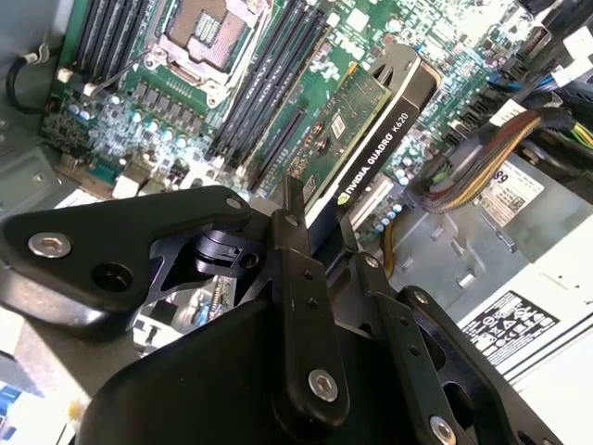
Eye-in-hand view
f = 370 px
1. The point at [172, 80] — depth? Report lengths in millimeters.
301 mm
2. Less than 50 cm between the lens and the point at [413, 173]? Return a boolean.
True
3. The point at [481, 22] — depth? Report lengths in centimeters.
28.1 cm
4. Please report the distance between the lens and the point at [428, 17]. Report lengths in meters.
0.279 m
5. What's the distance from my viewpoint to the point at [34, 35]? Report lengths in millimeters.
257 mm
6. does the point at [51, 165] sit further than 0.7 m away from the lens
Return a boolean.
False
